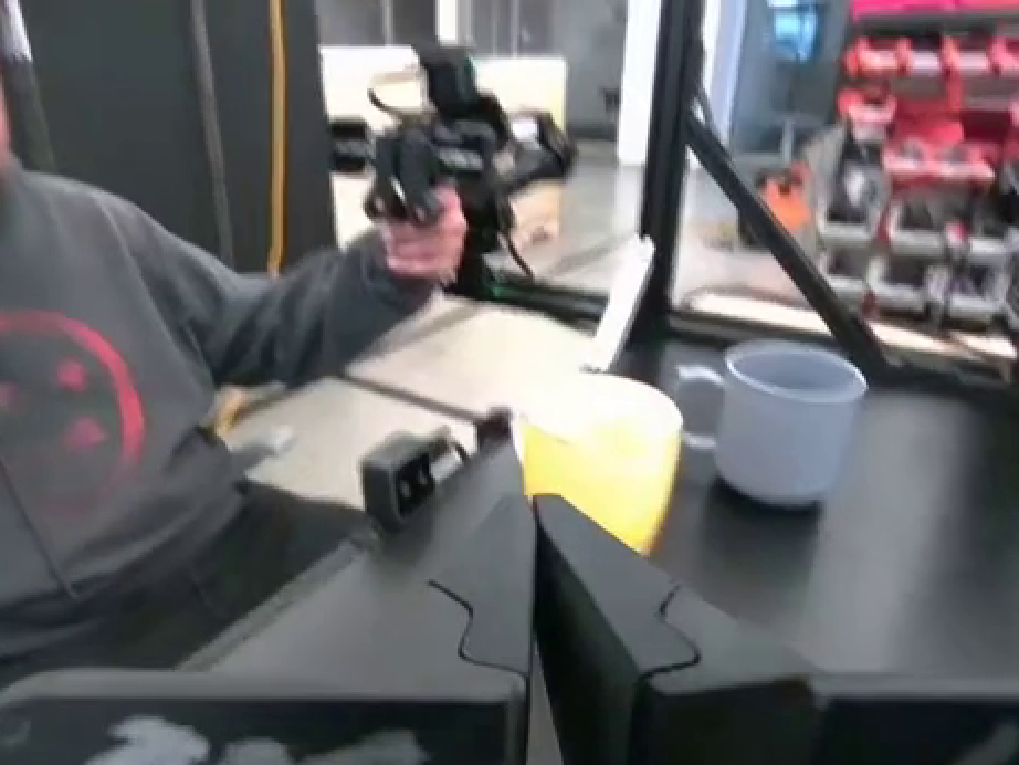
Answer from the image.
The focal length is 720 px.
farther item, the blue-grey mug vs the grey hoodie: The grey hoodie
